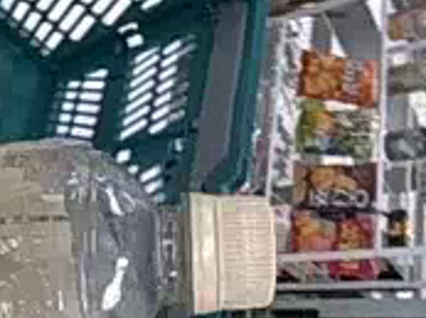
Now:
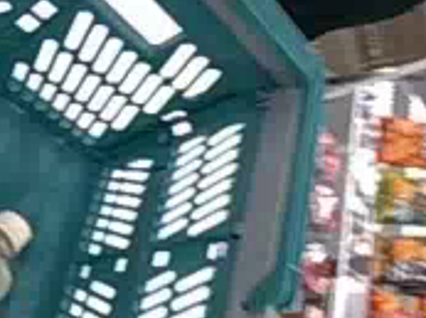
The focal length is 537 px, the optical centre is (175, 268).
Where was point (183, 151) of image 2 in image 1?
[138, 61]
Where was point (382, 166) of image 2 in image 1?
[304, 99]
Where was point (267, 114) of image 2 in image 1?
[218, 25]
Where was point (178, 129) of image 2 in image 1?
[132, 41]
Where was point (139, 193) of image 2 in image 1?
[97, 100]
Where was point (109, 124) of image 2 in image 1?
[66, 35]
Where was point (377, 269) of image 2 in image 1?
[300, 196]
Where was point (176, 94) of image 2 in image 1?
[133, 6]
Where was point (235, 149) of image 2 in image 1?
[189, 56]
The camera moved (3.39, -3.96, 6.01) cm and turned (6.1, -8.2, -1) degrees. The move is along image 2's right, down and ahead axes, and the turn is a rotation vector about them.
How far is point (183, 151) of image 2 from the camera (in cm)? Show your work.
In image 1: (138, 61)
Lens distortion: small
Without the rotation = (138, 61) rotated by (-6.1, 8.2, 1) degrees = (218, 124)
Disparity in x = 218 − 183 = 35 px
Pixels from centre = 218 − 175 = 43 px
Depth = (focal length × move right − pixels from centre × move ahead) / disparity = (537 × 3.39 − 43 × 6.01) / 35 = (1820.43 − 258.43) / 35 = 1562 / 35 = 44.6 cm
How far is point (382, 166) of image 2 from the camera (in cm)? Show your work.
In image 1: (304, 99)
Lens distortion: small
Without the rotation = (304, 99) rotated by (-6.1, 8.2, 1) degrees = (386, 157)
Disparity in y = 157 − 166 = -9 px, too small to triangulate
Estimated depth ≈ 142.1 cm
